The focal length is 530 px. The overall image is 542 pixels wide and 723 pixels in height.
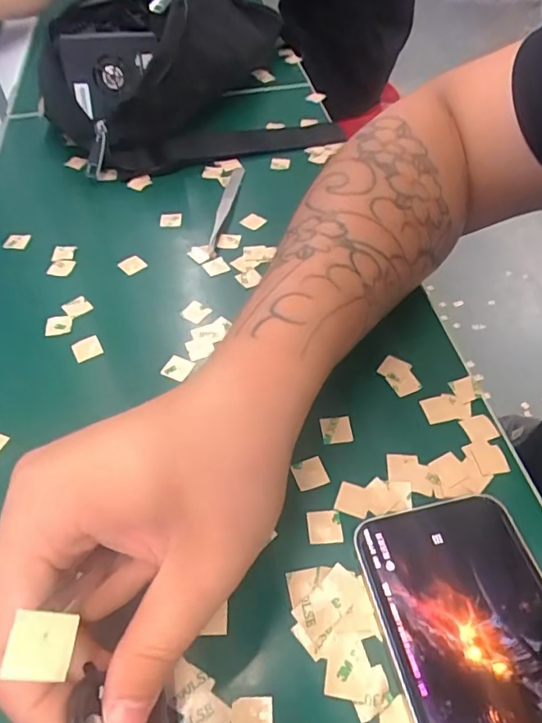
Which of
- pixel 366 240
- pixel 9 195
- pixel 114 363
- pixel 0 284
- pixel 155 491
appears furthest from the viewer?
pixel 9 195

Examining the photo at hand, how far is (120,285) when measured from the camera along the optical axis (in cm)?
35.3

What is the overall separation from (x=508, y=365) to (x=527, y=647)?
1158 millimetres

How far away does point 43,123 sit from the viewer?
48.7 cm

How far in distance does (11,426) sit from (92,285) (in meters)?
0.112

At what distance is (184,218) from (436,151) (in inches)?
7.68

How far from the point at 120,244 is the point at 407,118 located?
20.6 cm

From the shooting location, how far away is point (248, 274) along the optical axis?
353 mm

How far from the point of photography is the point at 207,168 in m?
0.436

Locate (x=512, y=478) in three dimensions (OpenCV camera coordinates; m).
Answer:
(0.116, 0.056, 0.252)

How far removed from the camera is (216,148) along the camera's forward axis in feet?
1.457

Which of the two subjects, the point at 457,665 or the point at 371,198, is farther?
the point at 371,198

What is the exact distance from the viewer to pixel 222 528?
16.5 centimetres

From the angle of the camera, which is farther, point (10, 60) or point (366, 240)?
point (10, 60)

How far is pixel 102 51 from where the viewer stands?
1.356ft

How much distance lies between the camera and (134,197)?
0.424 m

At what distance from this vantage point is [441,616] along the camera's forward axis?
0.206 m

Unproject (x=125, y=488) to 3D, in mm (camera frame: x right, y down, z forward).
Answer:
(-43, 38, 157)

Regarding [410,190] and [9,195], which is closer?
[410,190]

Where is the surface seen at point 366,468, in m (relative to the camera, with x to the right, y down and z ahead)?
(0.047, 0.052, 0.258)

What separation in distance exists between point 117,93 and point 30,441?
30.1 centimetres

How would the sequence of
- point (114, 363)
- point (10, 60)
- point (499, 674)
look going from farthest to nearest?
point (10, 60) → point (114, 363) → point (499, 674)

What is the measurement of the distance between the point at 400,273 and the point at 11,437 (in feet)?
0.713
